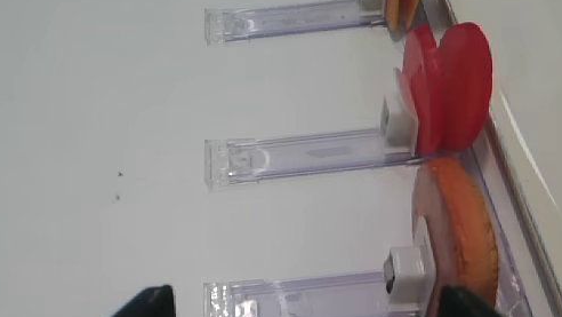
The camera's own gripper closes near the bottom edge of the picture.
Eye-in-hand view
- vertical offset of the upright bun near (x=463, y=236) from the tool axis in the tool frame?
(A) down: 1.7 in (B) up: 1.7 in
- A
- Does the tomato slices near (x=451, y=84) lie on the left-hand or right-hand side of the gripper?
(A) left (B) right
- B
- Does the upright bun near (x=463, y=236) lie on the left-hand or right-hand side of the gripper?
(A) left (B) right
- B
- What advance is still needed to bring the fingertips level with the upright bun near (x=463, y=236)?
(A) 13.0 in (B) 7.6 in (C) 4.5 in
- C
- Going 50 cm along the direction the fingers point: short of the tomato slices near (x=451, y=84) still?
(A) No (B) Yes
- A
